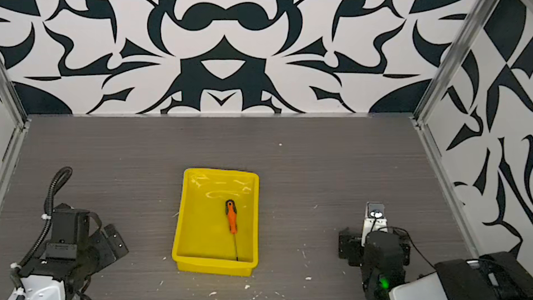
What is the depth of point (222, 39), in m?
1.09
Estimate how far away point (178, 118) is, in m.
1.26
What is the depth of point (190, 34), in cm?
108.3
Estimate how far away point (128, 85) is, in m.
1.21
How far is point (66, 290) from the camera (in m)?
0.61
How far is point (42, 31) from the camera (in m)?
1.06
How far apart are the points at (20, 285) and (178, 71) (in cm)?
74.6
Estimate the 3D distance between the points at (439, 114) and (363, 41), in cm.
35.2
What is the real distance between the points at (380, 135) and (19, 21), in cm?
102.0
